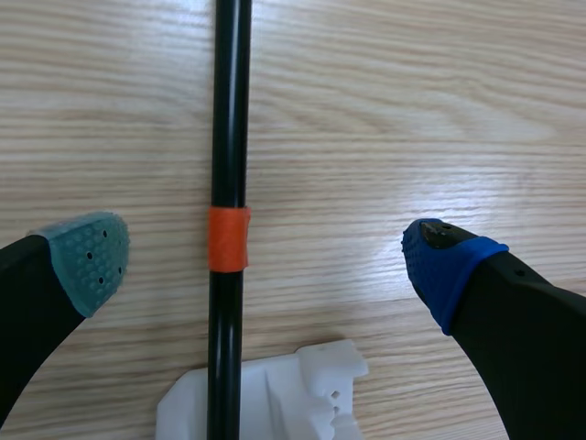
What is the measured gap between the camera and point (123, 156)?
134 millimetres

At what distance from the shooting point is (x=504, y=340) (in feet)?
0.25

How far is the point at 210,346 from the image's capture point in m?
0.14

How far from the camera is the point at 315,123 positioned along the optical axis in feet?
0.50

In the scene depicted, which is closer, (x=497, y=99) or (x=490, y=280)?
(x=490, y=280)

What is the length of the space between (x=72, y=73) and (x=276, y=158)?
0.08m

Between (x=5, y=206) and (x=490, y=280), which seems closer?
(x=490, y=280)

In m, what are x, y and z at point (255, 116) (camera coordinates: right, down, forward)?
(-0.018, -0.041, 0.145)

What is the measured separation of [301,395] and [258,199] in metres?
0.08

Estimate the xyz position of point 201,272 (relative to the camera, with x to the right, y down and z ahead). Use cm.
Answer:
(-4.0, 2.3, 14.9)

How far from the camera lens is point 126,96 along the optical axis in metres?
0.13

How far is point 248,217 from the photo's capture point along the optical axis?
0.446 feet

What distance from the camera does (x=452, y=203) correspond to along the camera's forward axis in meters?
0.18

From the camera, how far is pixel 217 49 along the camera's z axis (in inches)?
5.06

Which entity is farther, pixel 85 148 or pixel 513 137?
pixel 513 137

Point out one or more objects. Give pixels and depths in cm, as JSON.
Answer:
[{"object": "black rod", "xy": [230, 138], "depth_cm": 12.9}]

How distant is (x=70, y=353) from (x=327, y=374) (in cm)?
10.3

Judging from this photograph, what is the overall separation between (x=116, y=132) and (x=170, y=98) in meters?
0.02
